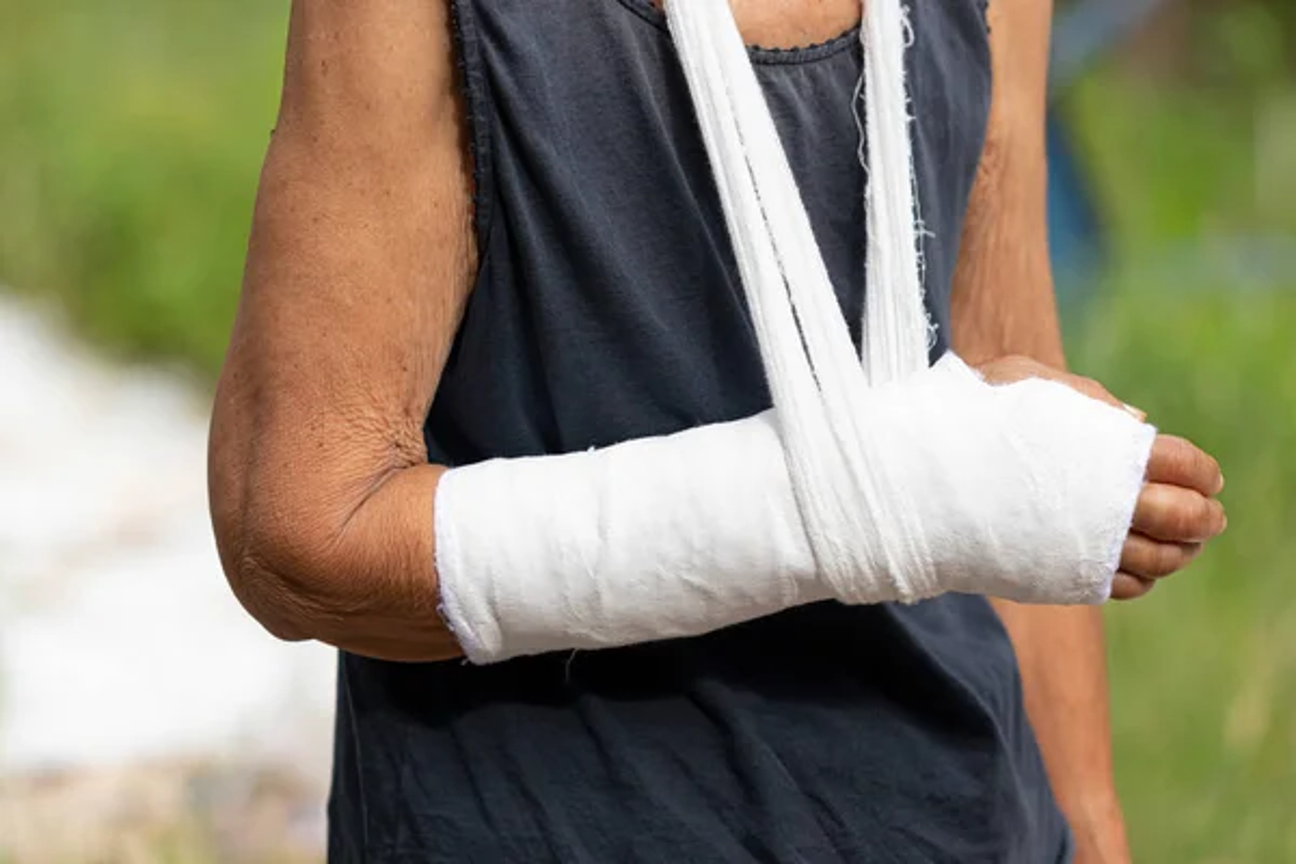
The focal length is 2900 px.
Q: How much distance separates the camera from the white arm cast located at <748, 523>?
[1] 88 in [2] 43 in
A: 2
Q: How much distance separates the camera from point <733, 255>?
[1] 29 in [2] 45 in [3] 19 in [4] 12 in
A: 2
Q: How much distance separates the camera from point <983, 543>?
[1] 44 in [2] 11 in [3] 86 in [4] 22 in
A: 1
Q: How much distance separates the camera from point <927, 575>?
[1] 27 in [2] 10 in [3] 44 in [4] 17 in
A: 3
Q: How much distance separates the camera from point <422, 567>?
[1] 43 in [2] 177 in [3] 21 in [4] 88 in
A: 1
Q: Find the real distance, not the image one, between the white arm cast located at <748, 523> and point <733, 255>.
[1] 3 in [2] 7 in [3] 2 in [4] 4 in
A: 4
